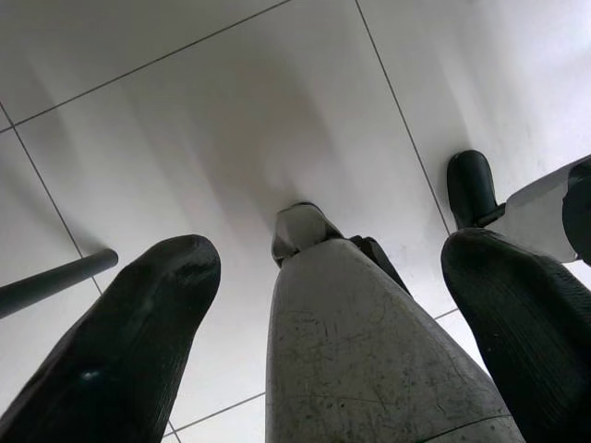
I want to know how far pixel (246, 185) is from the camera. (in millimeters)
Approx. 590 millimeters
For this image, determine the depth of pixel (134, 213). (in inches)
Approx. 23.2 inches
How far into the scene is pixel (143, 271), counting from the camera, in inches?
Approx. 2.9 inches
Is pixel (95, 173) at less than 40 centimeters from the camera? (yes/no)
No
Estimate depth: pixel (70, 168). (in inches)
Approx. 22.9 inches
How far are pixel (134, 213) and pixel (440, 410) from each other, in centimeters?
Approx. 58.9 centimeters
